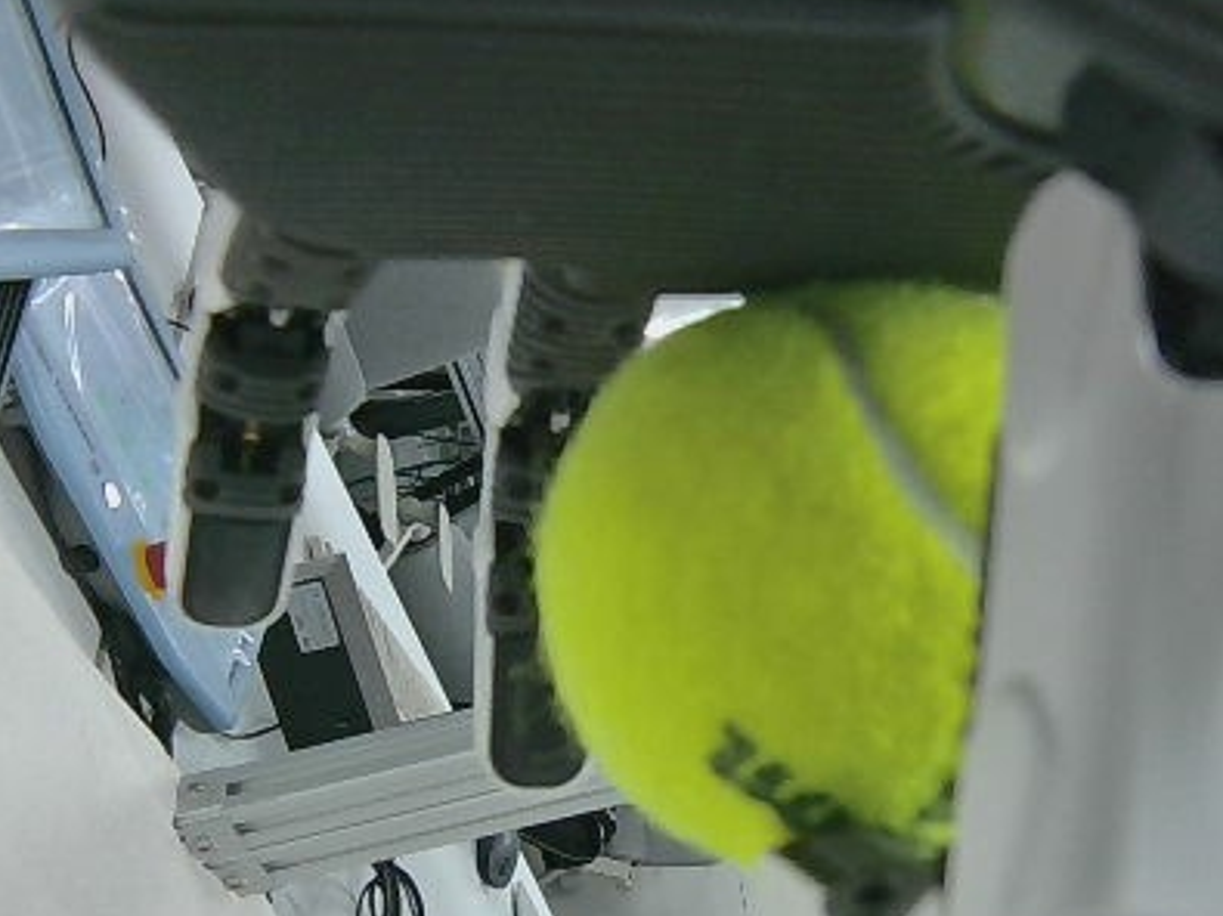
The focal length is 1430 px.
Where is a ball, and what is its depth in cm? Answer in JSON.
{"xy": [769, 502], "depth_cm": 10.7}
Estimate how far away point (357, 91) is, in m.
0.088
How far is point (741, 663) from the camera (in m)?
0.108
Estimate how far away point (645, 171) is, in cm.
9.6
